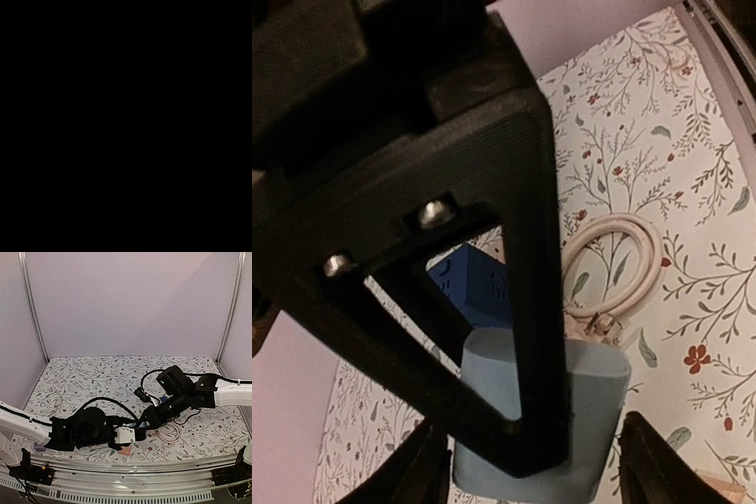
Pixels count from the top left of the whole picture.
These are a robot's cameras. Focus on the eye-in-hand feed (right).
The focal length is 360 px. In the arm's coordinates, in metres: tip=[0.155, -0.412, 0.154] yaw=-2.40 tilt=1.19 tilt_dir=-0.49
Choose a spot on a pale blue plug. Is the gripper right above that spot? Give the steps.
Pale blue plug: at (595, 410)
Going straight down, the gripper lands at: (534, 432)
Gap right in the picture ≈ 0.024 m
Gap up in the picture ≈ 0.002 m
Picture right, in the arm's axes = (cos(yaw), sin(yaw)) = (cos(-2.40), sin(-2.40)) = (-0.737, -0.675)
Picture up, in the arm's axes = (-sin(yaw), cos(yaw)) = (0.675, -0.737)
Move = gap right × picture right + gap up × picture up = 0.024 × (-0.737, -0.675) + 0.002 × (0.675, -0.737) = (-0.016, -0.018) m
Goal = tip + move = (0.155, -0.412) + (-0.016, -0.018) = (0.139, -0.430) m
Length of the move = √((-0.016)² + (-0.018)²) = 0.024 m
Lined up (within 0.02 m)? 0.024 ≥ 0.02, so no
